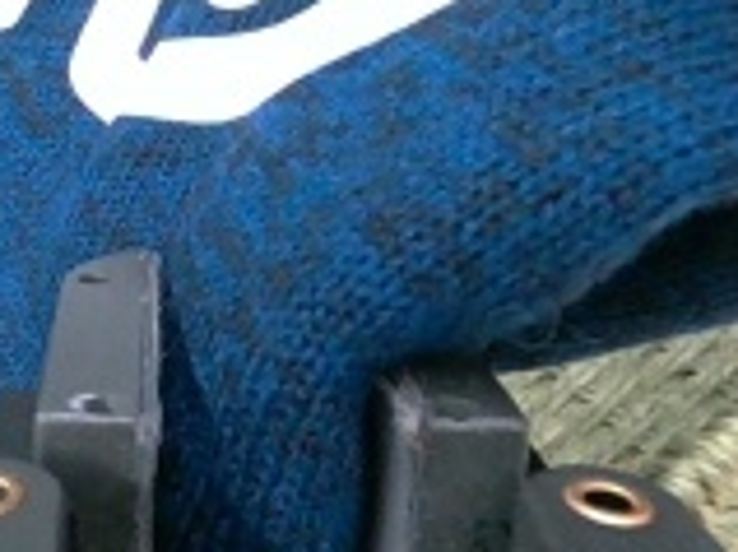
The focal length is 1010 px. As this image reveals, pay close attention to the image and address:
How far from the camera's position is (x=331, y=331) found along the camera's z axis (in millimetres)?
82

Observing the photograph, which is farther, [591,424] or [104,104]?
[591,424]

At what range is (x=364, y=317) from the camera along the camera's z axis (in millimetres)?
82

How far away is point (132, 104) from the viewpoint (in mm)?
113

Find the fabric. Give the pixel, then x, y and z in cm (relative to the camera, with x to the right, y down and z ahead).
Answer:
[266,280], at (-0.9, 0.0, 8.5)

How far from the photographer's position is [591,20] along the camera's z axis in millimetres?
83

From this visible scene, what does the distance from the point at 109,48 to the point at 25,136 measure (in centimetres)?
1.7

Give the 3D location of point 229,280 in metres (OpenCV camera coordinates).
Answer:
(-0.012, 0.000, 0.087)

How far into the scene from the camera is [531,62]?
0.08 m

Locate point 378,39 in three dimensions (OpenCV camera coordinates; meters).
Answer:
(0.000, -0.021, 0.090)

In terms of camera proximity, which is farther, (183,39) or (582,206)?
(183,39)

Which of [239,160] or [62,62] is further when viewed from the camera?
[62,62]

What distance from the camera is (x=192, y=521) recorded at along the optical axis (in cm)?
8.6

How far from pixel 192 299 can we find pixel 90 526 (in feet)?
0.08

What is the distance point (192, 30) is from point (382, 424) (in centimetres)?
5.1

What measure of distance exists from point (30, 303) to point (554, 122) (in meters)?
0.06

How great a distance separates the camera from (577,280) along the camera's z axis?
8.3 cm

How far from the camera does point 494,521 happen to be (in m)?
0.08
